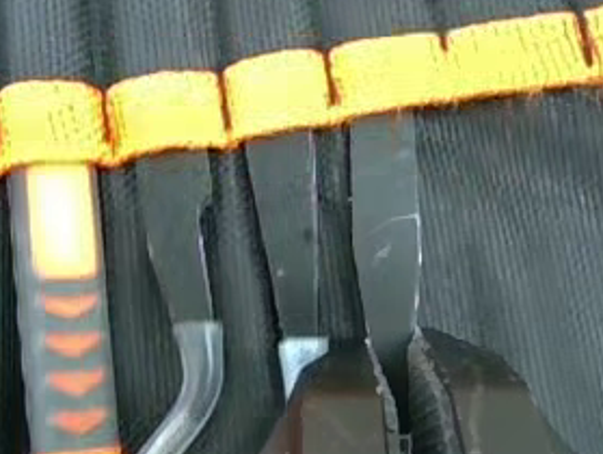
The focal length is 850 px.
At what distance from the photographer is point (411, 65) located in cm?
10.9

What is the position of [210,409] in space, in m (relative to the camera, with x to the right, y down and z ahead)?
(-0.010, 0.021, 0.097)

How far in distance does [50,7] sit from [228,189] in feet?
0.104

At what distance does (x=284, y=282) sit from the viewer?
10.1cm

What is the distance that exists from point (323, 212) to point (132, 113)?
2.6 centimetres

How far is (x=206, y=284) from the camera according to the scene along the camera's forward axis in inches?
3.91

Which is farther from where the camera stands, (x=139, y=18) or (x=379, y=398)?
(x=139, y=18)

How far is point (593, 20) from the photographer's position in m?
0.112

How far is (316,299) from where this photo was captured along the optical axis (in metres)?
0.101

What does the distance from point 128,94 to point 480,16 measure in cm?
4.6

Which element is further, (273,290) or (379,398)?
(273,290)

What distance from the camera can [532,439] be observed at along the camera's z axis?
0.071m

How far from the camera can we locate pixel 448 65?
0.358ft

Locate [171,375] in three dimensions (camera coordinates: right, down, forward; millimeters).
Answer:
(-15, 17, 99)

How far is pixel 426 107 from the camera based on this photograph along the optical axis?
109 millimetres

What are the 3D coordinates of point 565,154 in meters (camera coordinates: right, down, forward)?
(0.034, -0.009, 0.110)

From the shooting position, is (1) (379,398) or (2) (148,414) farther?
(2) (148,414)

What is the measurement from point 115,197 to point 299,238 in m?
0.023

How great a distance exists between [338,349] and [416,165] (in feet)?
0.087

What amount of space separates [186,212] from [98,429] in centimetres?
2.7

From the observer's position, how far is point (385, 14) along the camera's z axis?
0.365ft
